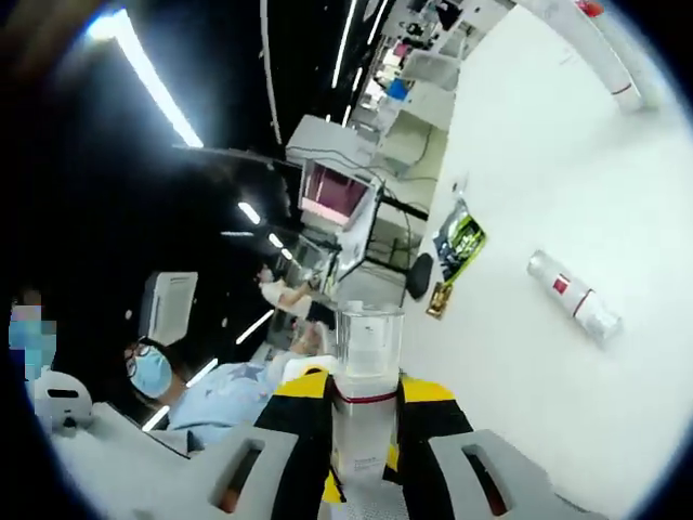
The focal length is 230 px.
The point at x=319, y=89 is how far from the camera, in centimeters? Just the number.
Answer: 396.9
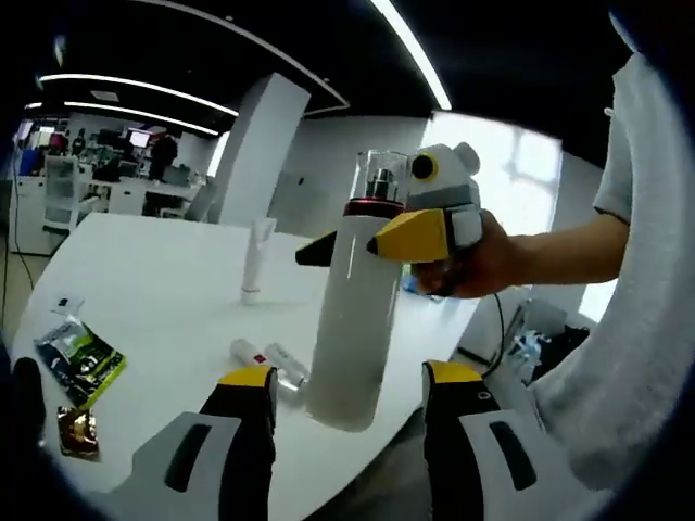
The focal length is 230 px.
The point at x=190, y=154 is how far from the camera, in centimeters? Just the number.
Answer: 382.4
